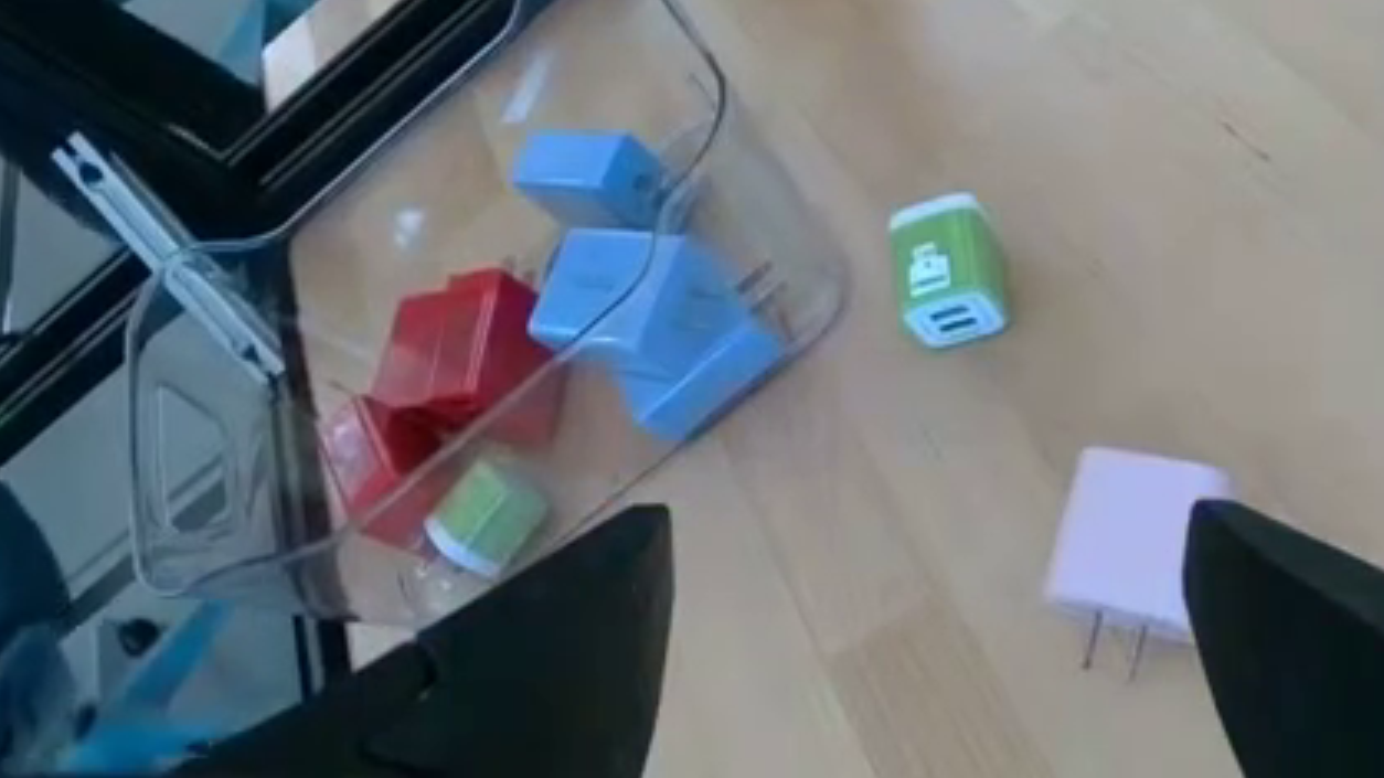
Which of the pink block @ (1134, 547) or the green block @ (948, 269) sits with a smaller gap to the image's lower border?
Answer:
the pink block
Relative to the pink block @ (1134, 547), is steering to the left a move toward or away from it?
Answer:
away from
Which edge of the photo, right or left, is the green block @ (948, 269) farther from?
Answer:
left
